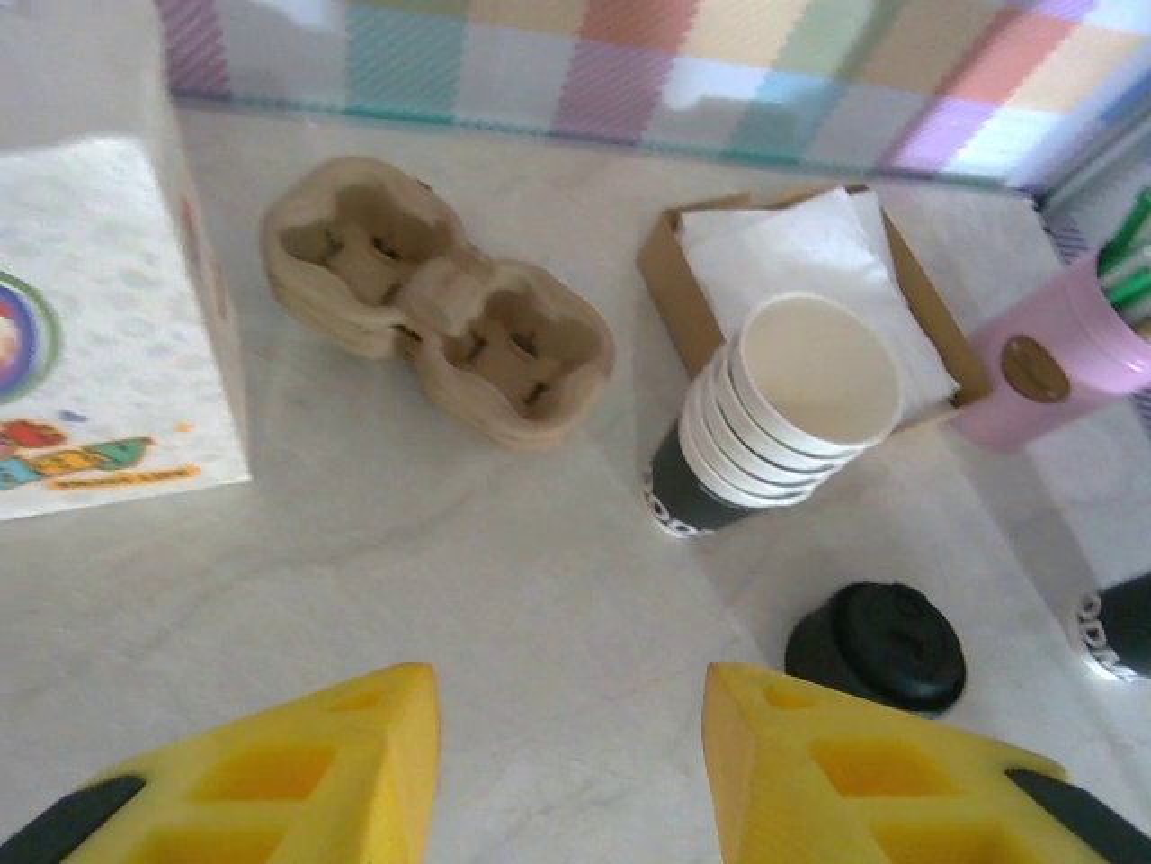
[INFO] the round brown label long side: 5.5 cm
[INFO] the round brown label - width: 3.5 cm
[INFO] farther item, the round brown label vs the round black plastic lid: the round brown label
